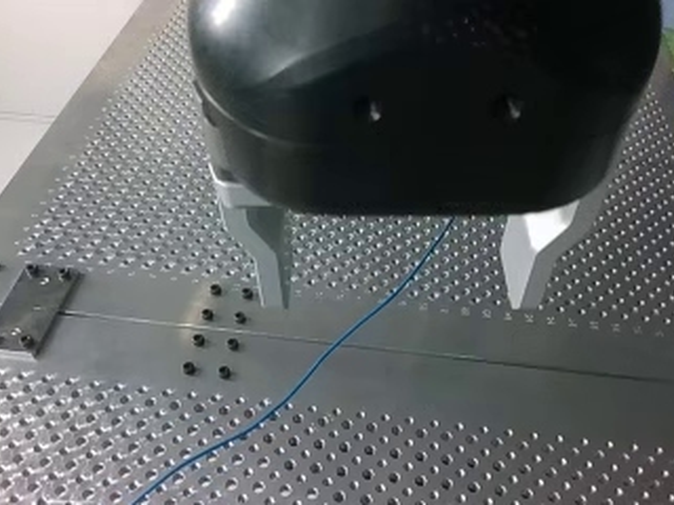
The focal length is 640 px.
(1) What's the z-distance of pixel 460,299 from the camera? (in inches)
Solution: 24.1 in
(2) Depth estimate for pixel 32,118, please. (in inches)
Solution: 78.6 in
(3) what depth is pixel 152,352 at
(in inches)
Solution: 21.8 in
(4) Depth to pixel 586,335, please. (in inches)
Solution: 23.1 in
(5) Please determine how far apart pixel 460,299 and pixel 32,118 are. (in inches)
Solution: 70.7 in
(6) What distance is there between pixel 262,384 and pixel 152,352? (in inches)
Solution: 4.0 in
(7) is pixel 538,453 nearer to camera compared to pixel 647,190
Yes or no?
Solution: yes
